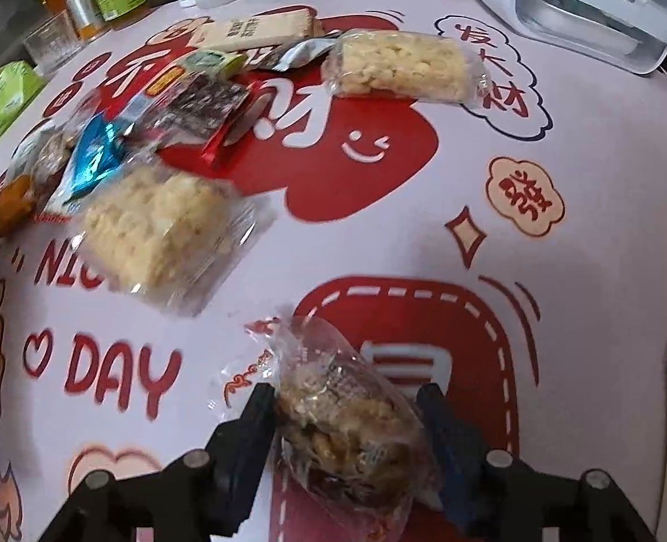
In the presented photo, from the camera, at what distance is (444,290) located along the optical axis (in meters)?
0.146

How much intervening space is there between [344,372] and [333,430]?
0.69 inches

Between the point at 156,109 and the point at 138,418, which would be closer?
the point at 138,418

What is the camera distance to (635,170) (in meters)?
0.183

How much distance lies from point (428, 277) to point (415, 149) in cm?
8.1

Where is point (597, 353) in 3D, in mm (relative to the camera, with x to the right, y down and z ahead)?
(124, 36, 127)

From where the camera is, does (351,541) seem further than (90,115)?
No

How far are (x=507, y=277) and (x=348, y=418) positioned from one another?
0.102 m

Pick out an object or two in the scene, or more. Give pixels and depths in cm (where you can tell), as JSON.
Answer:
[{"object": "clear nut bag", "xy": [350, 421]}, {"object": "dark wrapper", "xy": [196, 100], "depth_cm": 18.4}, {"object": "blue wrapper", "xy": [96, 158], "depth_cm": 16.4}, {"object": "beige bar", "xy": [259, 29], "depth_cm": 25.6}]

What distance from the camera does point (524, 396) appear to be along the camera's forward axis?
122 mm

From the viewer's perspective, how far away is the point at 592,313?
136 millimetres

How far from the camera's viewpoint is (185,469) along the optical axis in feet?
0.220

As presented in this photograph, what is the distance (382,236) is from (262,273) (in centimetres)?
5.7

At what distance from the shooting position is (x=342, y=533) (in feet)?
0.337

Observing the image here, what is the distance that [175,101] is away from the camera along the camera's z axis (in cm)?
18.1

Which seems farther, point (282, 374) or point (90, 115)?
point (90, 115)

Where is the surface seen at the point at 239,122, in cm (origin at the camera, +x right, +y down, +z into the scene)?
(-6.0, -9.5, 20.4)

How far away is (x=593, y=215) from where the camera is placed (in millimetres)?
163
